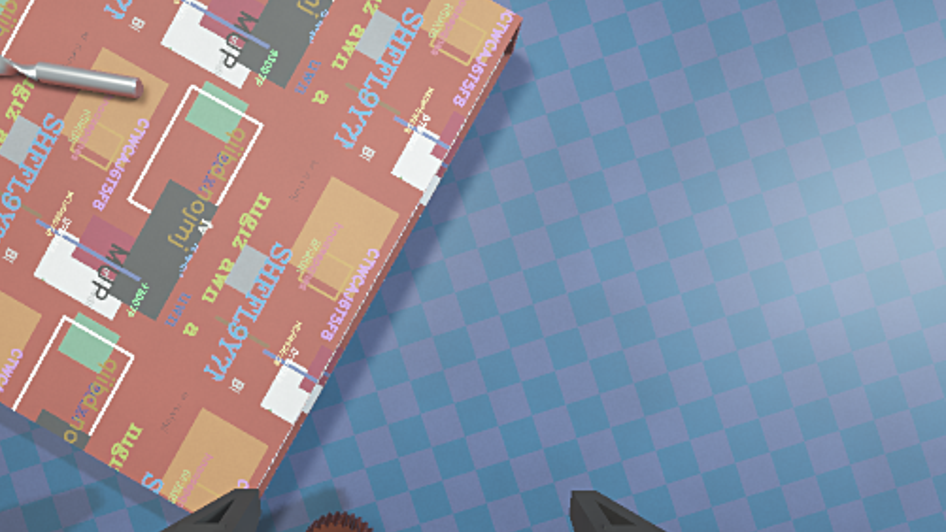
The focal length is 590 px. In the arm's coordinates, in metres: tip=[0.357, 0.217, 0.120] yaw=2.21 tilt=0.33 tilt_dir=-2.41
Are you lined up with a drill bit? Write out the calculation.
Drill bit: at (38, 70)
Spot straight below the gripper: (422, 443)
Error right in the image ≈ -0.099 m
Error up in the image ≈ 0.100 m
Image right, in the arm's axes = (cos(yaw), sin(yaw)) = (cos(2.21), sin(2.21)) = (-0.597, 0.803)
Image up, in the arm's axes = (-sin(yaw), cos(yaw)) = (-0.803, -0.597)
Move = error right × image right + error up × image up = -0.099 × (-0.597, 0.803) + 0.100 × (-0.803, -0.597) = (-0.021, -0.139) m
New position = tip + move = (0.357, 0.217) + (-0.021, -0.139) = (0.336, 0.078) m
Length of the move = √((-0.021)² + (-0.139)²) = 0.141 m
Lined up (within 0.02 m)? 0.141 ≥ 0.02, so no
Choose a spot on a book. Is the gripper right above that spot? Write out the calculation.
Book: at (184, 193)
Spot straight below the gripper: (422, 443)
Error right in the image ≈ -0.063 m
Error up in the image ≈ 0.069 m
Image right, in the arm's axes = (cos(yaw), sin(yaw)) = (cos(2.21), sin(2.21)) = (-0.597, 0.803)
Image up, in the arm's axes = (-sin(yaw), cos(yaw)) = (-0.803, -0.597)
Move = error right × image right + error up × image up = -0.063 × (-0.597, 0.803) + 0.069 × (-0.803, -0.597) = (-0.018, -0.092) m
New position = tip + move = (0.357, 0.217) + (-0.018, -0.092) = (0.339, 0.125) m
Length of the move = √((-0.018)² + (-0.092)²) = 0.094 m
Lined up (within 0.02 m)? 0.094 ≥ 0.02, so no
